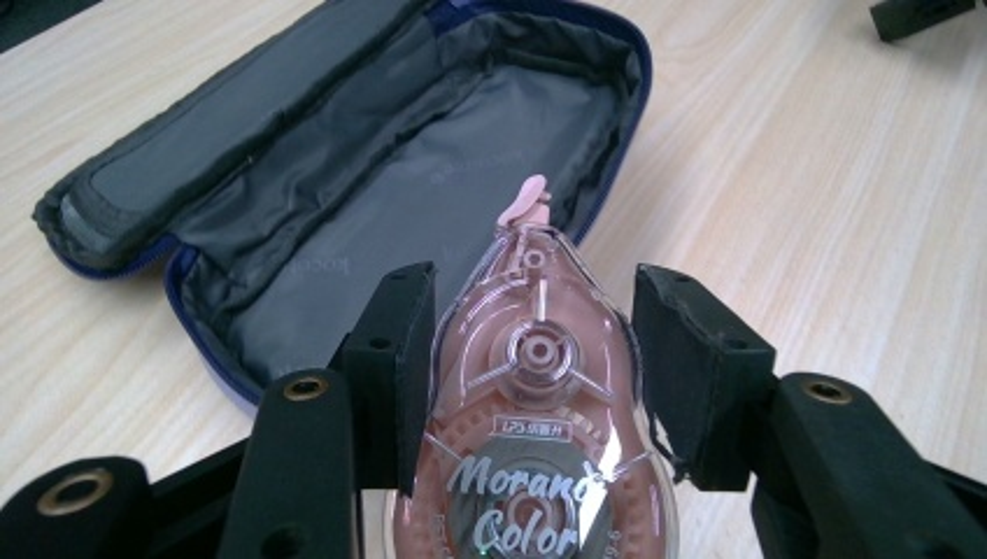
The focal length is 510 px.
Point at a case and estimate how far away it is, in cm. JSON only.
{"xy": [331, 168], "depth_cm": 23.3}
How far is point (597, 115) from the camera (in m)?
0.241
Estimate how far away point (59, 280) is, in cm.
22.3
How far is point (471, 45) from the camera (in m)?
0.269
